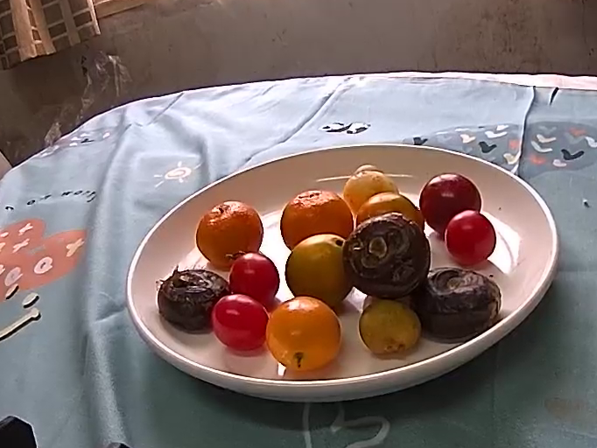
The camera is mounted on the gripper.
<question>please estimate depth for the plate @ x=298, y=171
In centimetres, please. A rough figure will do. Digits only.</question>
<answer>41</answer>
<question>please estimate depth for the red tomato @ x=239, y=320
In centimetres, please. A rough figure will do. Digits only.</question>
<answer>27</answer>
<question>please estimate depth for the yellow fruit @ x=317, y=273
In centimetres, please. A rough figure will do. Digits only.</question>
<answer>28</answer>
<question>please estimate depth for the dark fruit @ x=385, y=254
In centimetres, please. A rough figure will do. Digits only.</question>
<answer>26</answer>
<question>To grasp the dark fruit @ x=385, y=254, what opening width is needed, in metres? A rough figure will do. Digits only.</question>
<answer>0.04</answer>
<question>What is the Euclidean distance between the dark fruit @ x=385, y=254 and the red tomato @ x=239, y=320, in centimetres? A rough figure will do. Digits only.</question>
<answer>8</answer>
